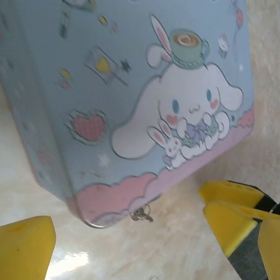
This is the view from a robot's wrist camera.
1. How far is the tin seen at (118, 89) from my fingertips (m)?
About 0.065 m.
